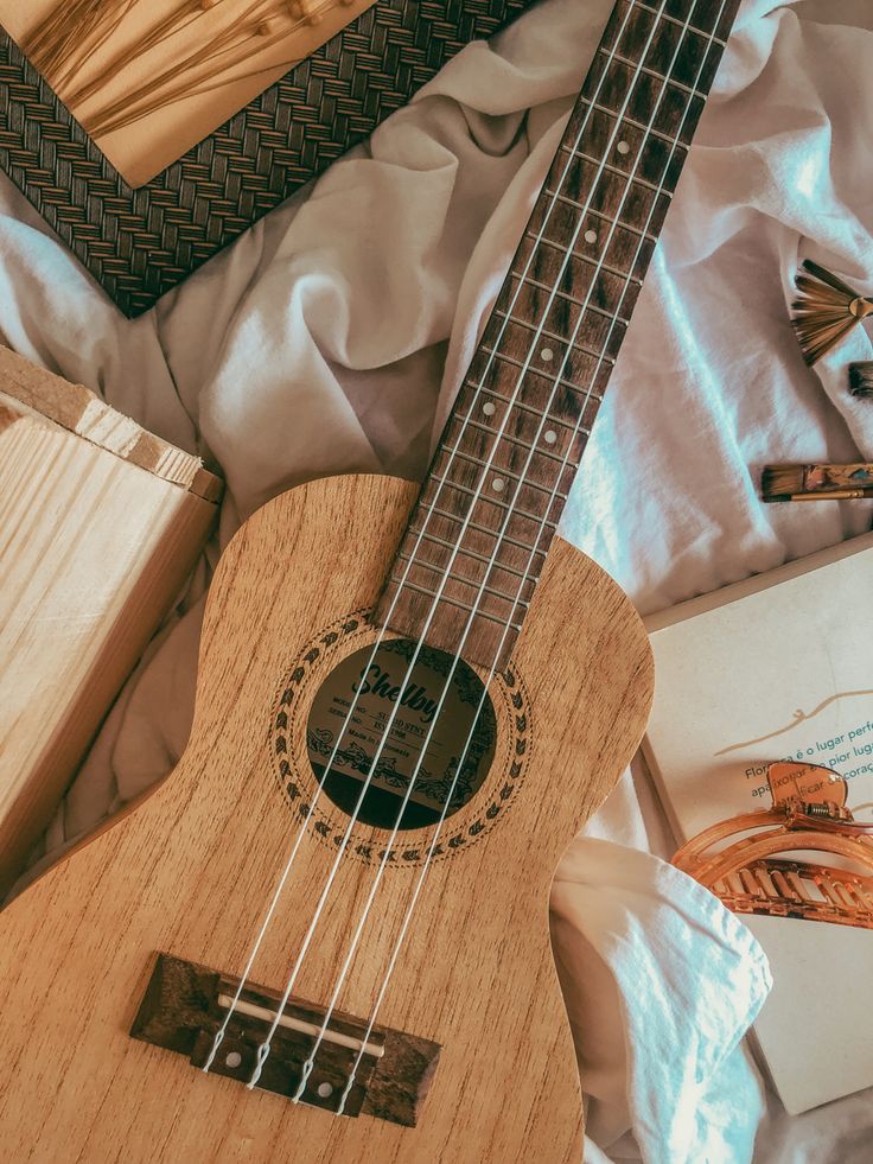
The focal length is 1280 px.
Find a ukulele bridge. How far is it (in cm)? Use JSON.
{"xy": [294, 1037], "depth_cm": 37.8}
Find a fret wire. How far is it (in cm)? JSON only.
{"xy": [467, 580], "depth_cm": 40.6}
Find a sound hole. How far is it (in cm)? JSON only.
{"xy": [403, 733], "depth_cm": 41.4}
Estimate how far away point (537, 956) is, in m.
0.394
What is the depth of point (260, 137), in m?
0.455
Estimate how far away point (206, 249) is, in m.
0.467
